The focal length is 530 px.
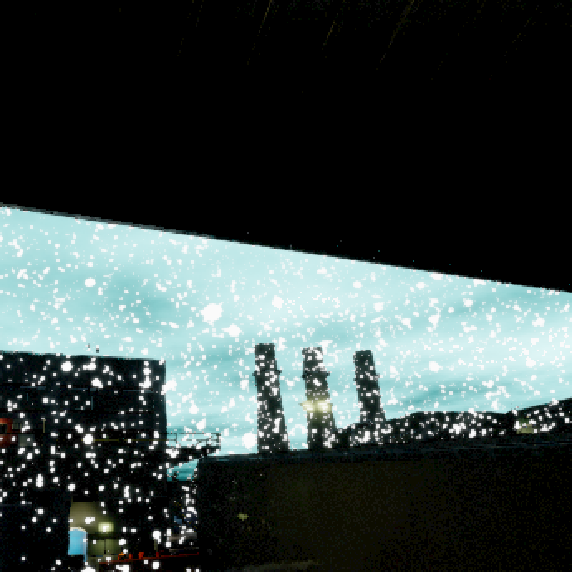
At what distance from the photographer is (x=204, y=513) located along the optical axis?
1230 cm

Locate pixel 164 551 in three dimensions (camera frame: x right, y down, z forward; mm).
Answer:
(-8462, 18484, 34979)

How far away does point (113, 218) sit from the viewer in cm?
428

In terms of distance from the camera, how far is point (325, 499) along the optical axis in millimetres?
8171

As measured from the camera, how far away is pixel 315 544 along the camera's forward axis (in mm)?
8247

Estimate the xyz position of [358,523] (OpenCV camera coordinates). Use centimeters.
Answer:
(99, 336, 743)

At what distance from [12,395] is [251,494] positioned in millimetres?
31113

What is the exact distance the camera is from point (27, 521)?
2603 centimetres

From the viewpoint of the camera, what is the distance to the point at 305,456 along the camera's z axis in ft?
28.8

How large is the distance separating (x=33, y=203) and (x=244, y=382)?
9.51m

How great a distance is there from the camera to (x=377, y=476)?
7.23 metres

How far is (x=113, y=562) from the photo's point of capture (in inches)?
1057

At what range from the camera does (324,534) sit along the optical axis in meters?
8.09

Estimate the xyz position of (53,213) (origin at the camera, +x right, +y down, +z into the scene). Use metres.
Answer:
(-1.89, -0.58, 4.16)
